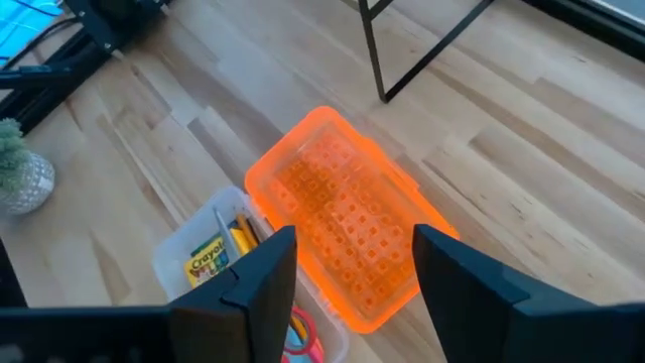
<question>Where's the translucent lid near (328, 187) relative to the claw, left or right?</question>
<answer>left</answer>
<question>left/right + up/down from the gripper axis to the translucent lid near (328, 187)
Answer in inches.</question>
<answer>left: 0.5, down: 3.1</answer>
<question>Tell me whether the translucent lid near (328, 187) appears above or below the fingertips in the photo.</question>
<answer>above</answer>
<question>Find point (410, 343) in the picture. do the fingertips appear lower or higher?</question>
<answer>higher</answer>
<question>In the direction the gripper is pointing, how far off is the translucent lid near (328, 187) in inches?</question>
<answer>9.9</answer>
